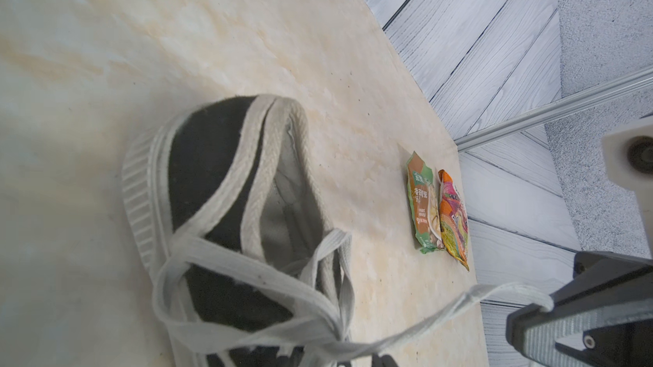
Horizontally in the frame, is the green packet at (420, 184) to the right or left of the hand? Return JSON.
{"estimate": "right"}
Say the shoe at (223, 200) slides left. Does it end up farther from the gripper? Return JSON.
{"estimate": true}
How does the shoe at (223, 200) compare with the green packet at (420, 184) in distance from the camera? Answer farther or closer. Return JSON.
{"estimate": "closer"}
Considering only up and down in the image, which one takes the gripper away from the shoe at (223, 200)? Return JSON.
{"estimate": "down"}
